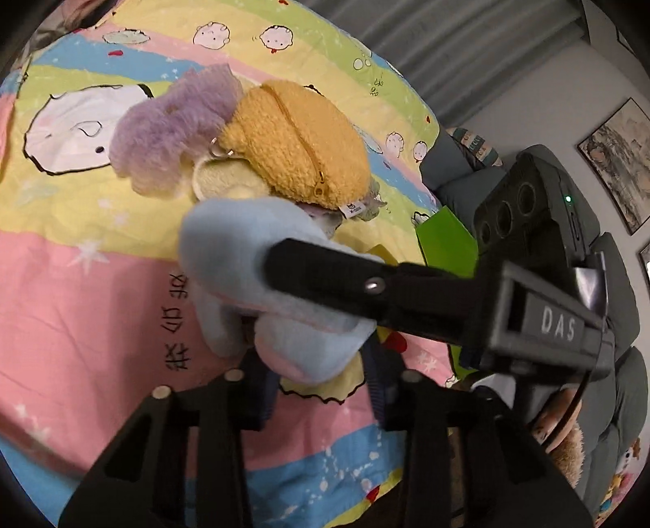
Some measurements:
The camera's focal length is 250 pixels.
Ranking the green sheet at [445, 240] and the spot at [192, 199] by depth, the farther comes out as the green sheet at [445, 240].
From the lens, the spot at [444, 406] is about 63 mm away.
The estimated depth of the spot at [292, 417] from the camera is 119 mm.
Looking through the camera, the spot at [132, 355] is about 89 mm away.
From the lens, the spot at [487, 110] is about 1107 mm away.
The distance between the lens and the spot at [415, 222] is 438 mm.
The camera is separated from the spot at [185, 76] by 133 mm.
